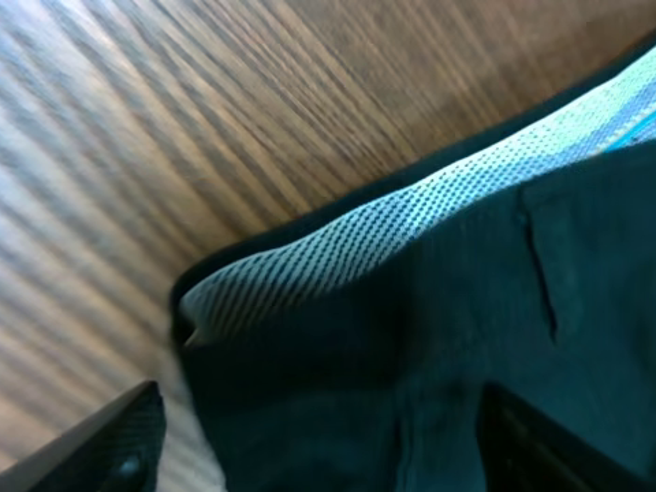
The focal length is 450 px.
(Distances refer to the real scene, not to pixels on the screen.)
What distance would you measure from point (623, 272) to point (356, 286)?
0.268 feet

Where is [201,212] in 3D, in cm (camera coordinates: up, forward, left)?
(0.7, 9.5, 2.7)

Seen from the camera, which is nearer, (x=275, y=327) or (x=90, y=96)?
(x=90, y=96)

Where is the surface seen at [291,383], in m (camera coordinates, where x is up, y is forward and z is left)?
(-0.033, 0.107, 0.009)

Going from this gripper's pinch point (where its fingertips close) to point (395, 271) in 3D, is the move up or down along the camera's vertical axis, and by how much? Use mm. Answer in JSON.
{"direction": "up", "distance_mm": 28}

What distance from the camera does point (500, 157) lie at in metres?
0.108

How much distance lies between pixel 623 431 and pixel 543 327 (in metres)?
0.063

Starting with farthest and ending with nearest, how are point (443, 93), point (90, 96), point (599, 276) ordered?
point (599, 276) > point (443, 93) > point (90, 96)

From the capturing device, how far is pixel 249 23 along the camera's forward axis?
85 millimetres

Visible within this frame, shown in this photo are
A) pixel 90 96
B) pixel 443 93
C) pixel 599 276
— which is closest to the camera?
pixel 90 96

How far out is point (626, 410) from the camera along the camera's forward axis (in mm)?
148

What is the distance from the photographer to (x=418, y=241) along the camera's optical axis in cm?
10.6

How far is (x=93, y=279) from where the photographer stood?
9.3cm

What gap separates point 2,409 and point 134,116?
0.233 ft

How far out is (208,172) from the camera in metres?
0.092

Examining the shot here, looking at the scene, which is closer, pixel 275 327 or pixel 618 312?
pixel 275 327

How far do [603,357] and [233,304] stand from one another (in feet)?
0.377

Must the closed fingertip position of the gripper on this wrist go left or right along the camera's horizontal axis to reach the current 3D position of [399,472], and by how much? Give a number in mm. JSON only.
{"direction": "right", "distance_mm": 22}

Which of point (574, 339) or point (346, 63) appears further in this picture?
point (574, 339)

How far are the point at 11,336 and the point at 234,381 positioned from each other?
0.048m

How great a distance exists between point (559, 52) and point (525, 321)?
0.229 ft

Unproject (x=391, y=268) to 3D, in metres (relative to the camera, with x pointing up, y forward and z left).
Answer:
(-0.005, 0.106, -0.015)

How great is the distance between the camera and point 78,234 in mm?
89

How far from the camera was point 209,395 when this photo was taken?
0.340 feet

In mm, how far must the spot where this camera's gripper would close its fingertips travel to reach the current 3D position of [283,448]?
26

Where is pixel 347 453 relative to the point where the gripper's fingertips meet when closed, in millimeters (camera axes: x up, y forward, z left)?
(-21, 23, -7)

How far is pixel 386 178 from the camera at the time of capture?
10.4 centimetres
